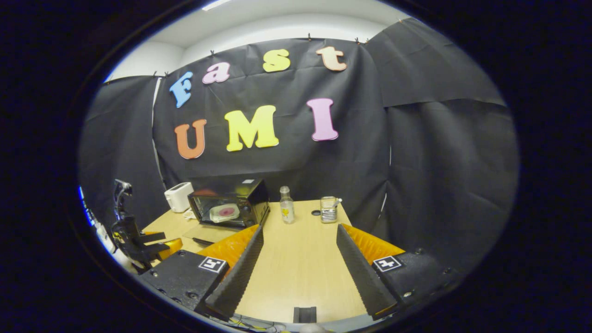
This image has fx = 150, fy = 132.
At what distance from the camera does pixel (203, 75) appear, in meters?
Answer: 0.748 m
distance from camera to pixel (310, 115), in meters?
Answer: 0.866 m
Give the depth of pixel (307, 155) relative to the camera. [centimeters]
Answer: 92.1 cm
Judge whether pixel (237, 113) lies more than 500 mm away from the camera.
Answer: Yes
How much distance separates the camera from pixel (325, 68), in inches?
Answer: 30.7 in
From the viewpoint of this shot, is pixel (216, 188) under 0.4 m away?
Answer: No
